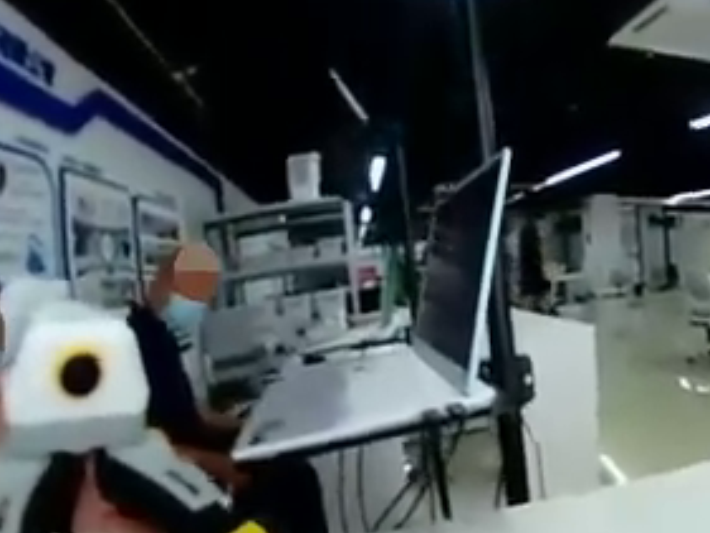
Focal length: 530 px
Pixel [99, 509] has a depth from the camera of 9.8 inches.
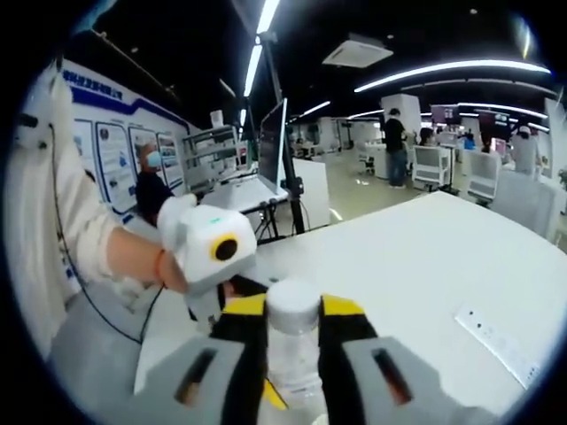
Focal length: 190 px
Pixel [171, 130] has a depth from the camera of 129.3 inches.
